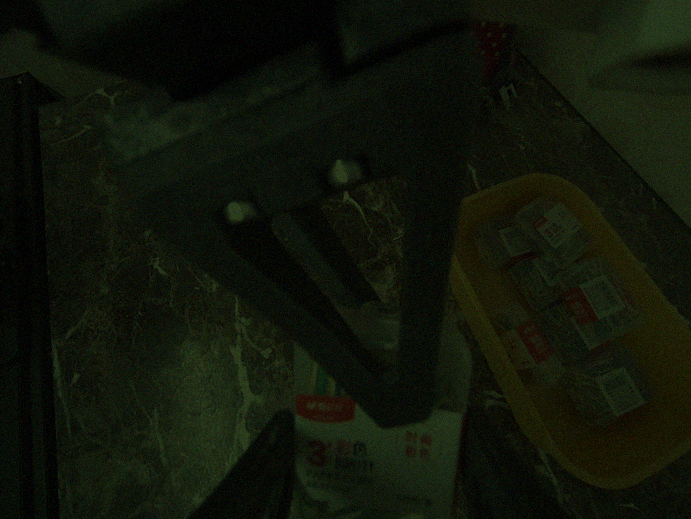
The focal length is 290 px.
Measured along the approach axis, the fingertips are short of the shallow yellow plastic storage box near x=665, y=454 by 2.7 inches.
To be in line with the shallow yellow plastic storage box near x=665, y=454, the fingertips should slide 8.3 inches right.
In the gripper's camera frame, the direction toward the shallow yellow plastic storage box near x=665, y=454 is down.
